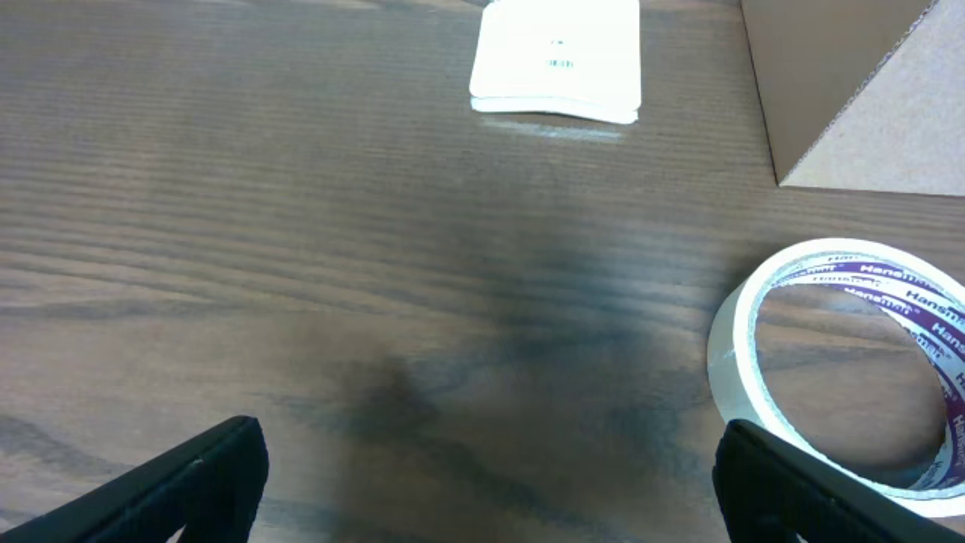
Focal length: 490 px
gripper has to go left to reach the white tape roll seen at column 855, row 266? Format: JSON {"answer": false}
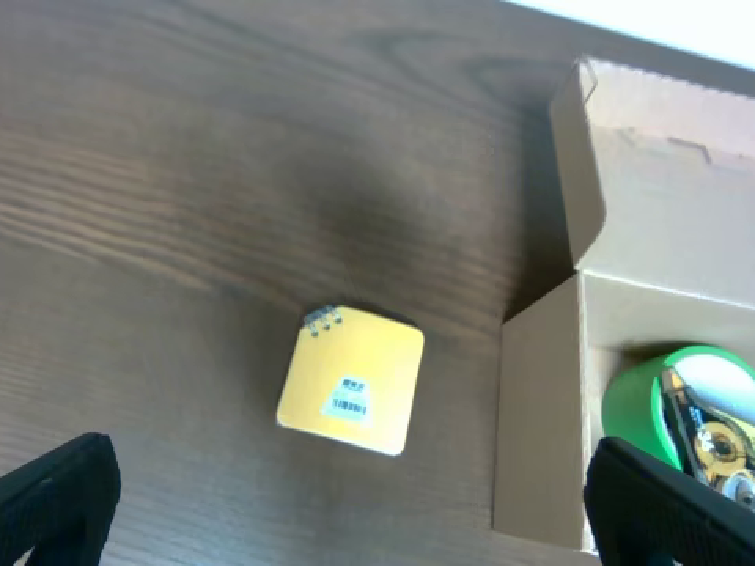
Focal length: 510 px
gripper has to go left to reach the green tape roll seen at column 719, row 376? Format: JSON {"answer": false}
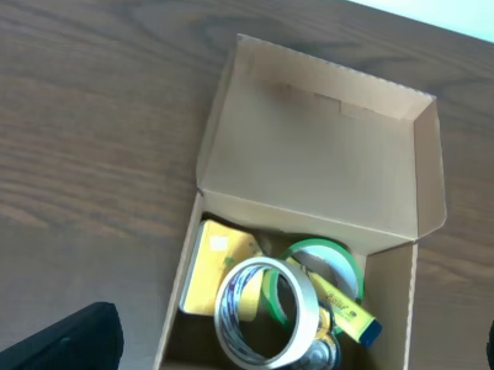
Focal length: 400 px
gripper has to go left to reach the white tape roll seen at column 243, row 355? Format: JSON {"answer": true}
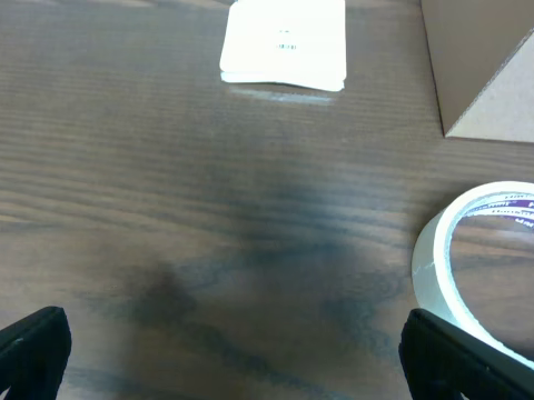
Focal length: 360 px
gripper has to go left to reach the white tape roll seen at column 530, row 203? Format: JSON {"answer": false}
